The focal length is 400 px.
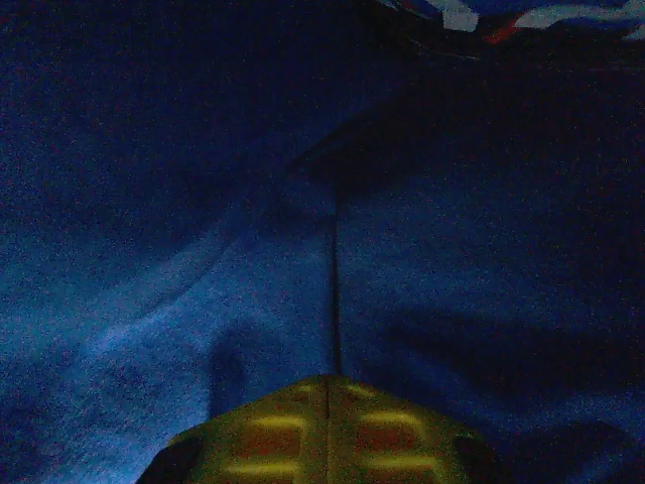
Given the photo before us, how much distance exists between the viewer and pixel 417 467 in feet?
0.19

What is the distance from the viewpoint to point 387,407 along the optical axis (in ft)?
0.24

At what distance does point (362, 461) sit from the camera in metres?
0.06

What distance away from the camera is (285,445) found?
0.07 meters
